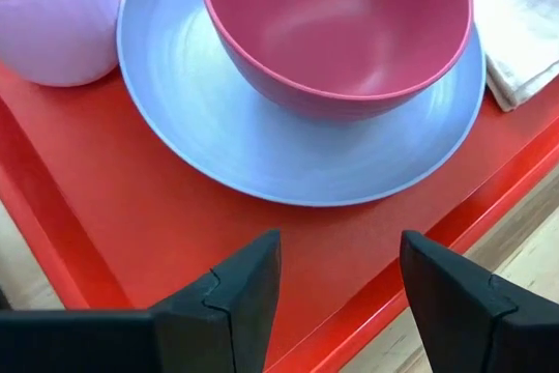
Q: Relative to my gripper, is the beige napkin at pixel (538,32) on the left or the right?
1: left
2: right
A: 2: right
Q: Relative to my gripper, is the pink mug on the left or the right?
1: left
2: right
A: 1: left
Q: Looking at this frame, how far are the fingertips from the magenta bowl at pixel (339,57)?
1: 33 cm
2: 62 cm
3: 18 cm
A: 3: 18 cm
Q: Which way, up or down in its own camera frame, should the end effector shift to point directly at the beige napkin?
1: down
2: up
A: 2: up
Q: find the forward offset of the pink mug from the fingertips along the gripper's pointing direction
1: 19 cm
2: 10 cm
3: 72 cm
4: 37 cm
A: 2: 10 cm
